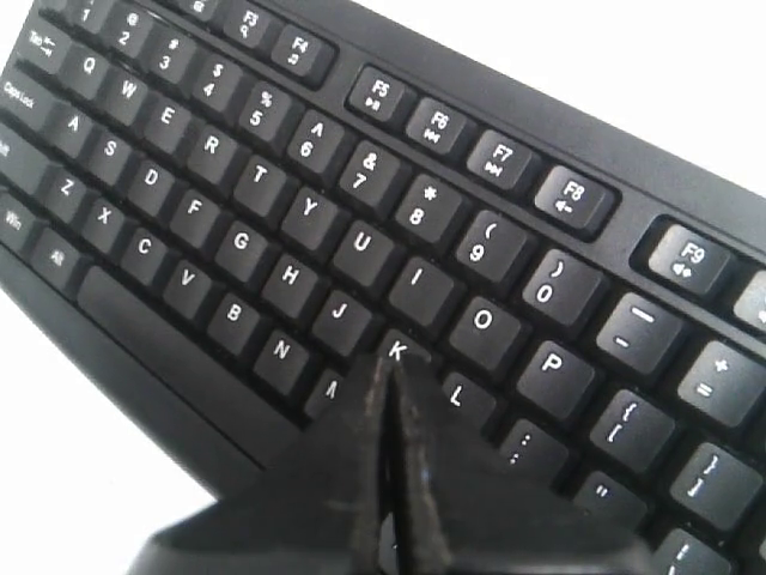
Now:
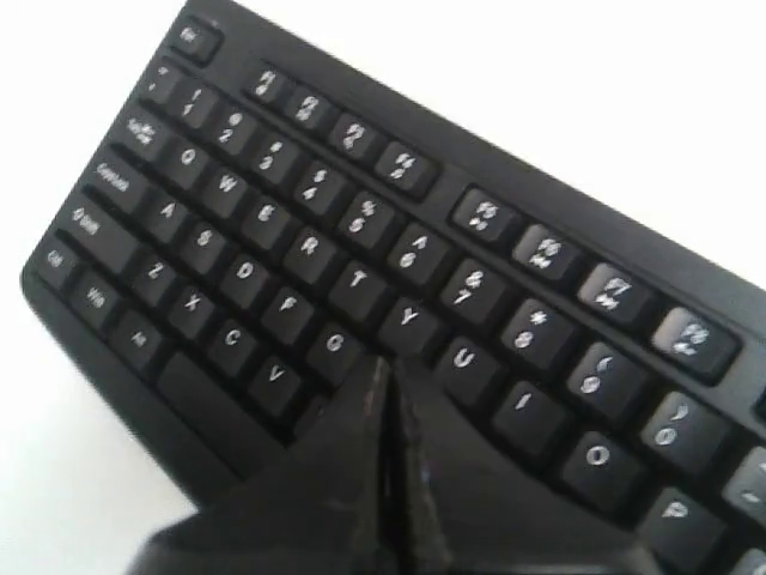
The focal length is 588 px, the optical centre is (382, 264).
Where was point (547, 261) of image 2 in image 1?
[438, 135]
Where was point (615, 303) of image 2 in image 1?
[500, 169]
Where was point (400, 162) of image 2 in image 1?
[296, 46]
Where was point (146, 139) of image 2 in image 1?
[51, 49]
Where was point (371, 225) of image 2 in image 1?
[270, 118]
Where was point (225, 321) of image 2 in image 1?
[141, 225]
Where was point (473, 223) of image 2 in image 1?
[368, 103]
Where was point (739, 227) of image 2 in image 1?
[632, 87]
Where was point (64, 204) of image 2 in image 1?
out of view
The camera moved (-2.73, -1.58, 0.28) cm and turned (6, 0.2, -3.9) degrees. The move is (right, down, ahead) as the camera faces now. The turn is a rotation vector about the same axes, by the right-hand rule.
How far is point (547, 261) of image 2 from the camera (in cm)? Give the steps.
Match in image 1: (438, 135)
Lens distortion: small
Corrected for the turn = (438, 135) rotated by (-6, -0.2, 3.9) degrees = (441, 202)
Disparity in x = 441 - 547 = -106 px
Pixels from centre = 441 - 382 = 59 px
Depth = (focal length * move right - pixels from centre * move ahead) / disparity = (588 * (-2.73) - 59 * 0.28) / (-106) = (-1605.24 - 16.52) / (-106) = -1621.76 / (-106) = 15.3 cm
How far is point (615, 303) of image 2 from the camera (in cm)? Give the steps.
Match in image 1: (500, 169)
Lens distortion: small
Corrected for the turn = (500, 169) rotated by (-6, -0.2, 3.9) degrees = (501, 239)
Disparity in x = 501 - 615 = -114 px
Pixels from centre = 501 - 382 = 119 px
Depth = (focal length * move right - pixels from centre * move ahead) / disparity = (588 * (-2.73) - 119 * 0.28) / (-114) = (-1605.24 - 33.32) / (-114) = -1638.56 / (-114) = 14.4 cm
